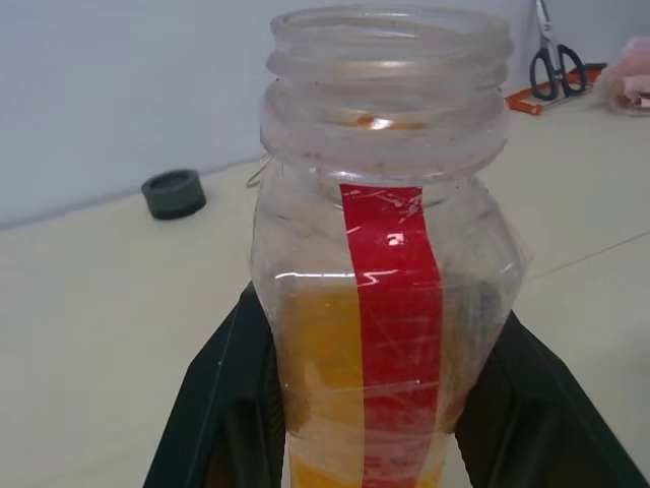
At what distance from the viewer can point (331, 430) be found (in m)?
0.069

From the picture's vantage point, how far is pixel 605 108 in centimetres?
57.1

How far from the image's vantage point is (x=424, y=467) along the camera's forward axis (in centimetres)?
7.2

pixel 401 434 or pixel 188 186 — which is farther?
pixel 188 186

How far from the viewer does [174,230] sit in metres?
0.451

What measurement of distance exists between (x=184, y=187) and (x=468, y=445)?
0.457m

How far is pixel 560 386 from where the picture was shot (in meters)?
0.062

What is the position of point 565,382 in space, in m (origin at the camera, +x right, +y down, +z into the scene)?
(0.038, 0.022, 0.063)

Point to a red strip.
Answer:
(392,306)

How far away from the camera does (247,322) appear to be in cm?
7.0

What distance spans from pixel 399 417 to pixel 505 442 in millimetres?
16

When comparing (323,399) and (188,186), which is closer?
(323,399)

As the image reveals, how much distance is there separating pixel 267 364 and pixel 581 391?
0.050 m

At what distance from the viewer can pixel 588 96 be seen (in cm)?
62.6

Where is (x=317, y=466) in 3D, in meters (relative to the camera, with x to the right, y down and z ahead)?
(-0.001, 0.041, 0.074)

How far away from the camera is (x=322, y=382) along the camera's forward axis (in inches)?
2.54

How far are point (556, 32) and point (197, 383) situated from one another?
0.852m
